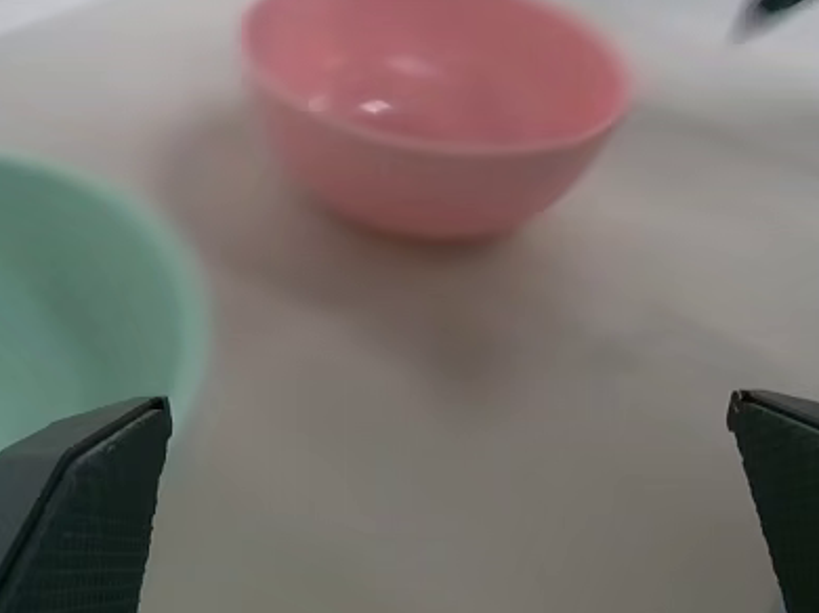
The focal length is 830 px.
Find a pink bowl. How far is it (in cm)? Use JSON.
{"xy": [439, 103], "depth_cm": 33.4}
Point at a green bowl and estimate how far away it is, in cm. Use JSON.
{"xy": [5, 263], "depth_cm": 21.6}
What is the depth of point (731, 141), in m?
0.36
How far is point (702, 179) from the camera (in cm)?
33.2
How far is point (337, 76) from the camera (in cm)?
32.6
